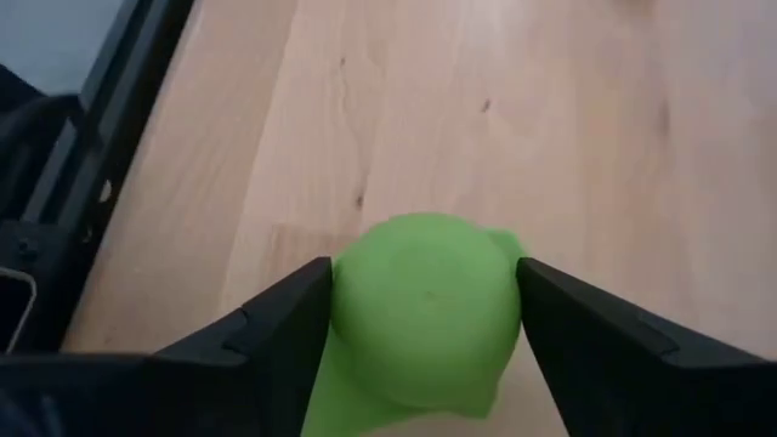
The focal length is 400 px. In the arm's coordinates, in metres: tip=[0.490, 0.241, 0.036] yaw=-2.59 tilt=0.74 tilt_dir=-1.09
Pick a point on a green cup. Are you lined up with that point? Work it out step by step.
Green cup: pixel (424, 307)
Spot straight below the gripper: (424, 283)
Error right in the picture: about -0.002 m
Error up in the picture: about -0.009 m
Picture right, in the arm's axes = (cos(yaw), sin(yaw)) = (cos(-2.59), sin(-2.59)) = (-0.852, -0.524)
Picture up, in the arm's axes = (-sin(yaw), cos(yaw)) = (0.524, -0.852)
Move = error right * picture right + error up * picture up = -0.002 * (-0.852, -0.524) + (-0.009) * (0.524, -0.852) = (-0.003, 0.009) m
Goal = tip + move = (0.490, 0.241) + (-0.003, 0.009) = (0.487, 0.250) m
Distance to move = sqrt((-0.003)^2 + 0.009^2) = 0.009 m
Lined up (within 0.02 m)? 0.009 < 0.02, so yes
